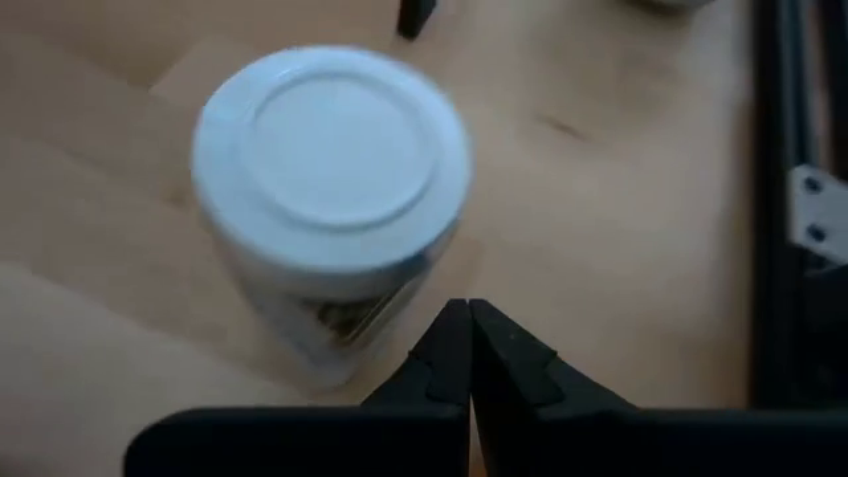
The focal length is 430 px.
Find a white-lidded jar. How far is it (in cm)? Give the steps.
Location: (331, 160)
Edge pixels: (208, 102), (427, 271)
Size in the image = √((427 − 208)² + (271 − 102)²) = 277 px
Real size ≈ 5.5 cm
Depth = focal length × real size ÷ size in the image = 430 × 5.5 ÷ 277 = 8.5 cm
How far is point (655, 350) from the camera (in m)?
0.187
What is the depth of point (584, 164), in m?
0.222
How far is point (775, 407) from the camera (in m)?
0.174
